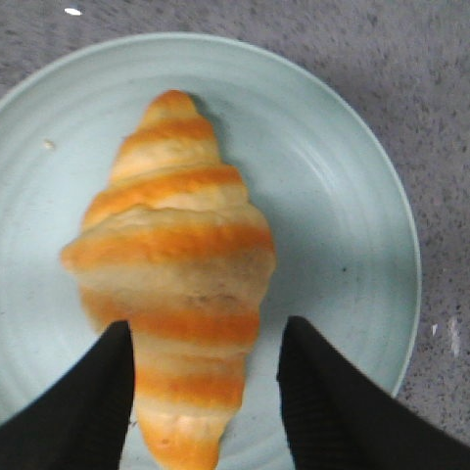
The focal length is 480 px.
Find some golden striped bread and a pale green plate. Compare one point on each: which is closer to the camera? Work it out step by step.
Golden striped bread: at (169, 257), depth ≈ 17.1 cm
Pale green plate: at (2, 327), depth ≈ 20.2 cm
Comparison: 17.1 < 20.2
Answer: golden striped bread
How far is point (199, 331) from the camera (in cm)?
17.8
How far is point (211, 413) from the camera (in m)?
0.189
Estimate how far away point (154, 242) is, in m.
0.172
